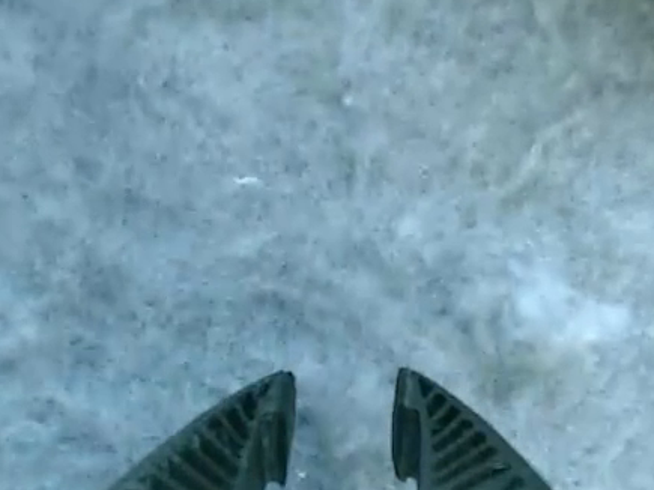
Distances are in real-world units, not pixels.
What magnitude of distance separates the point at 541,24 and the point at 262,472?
0.11 m

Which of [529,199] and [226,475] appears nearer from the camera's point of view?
[226,475]

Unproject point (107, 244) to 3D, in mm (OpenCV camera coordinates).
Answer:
(-46, 0, 144)

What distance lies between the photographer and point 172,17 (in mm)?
152

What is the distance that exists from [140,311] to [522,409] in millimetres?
81

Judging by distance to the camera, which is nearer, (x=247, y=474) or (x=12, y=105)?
(x=247, y=474)

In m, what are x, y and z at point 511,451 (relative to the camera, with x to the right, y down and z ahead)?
(0.028, 0.031, 0.100)

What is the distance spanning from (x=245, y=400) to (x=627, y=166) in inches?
3.68

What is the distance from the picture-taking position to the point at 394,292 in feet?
0.46

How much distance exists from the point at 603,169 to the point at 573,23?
1.30 inches

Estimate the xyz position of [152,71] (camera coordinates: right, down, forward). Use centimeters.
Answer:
(-3.8, -3.8, 15.0)

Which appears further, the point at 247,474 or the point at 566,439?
the point at 566,439

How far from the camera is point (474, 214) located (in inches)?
5.62

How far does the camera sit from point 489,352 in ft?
0.45

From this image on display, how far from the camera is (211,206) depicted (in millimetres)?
145

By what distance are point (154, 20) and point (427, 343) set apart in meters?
0.09

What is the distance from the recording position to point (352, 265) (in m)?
0.14

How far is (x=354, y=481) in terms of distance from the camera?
0.441 ft

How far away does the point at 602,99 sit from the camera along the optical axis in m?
0.15

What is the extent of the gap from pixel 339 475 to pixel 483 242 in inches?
2.22

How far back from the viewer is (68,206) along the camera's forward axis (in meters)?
0.15
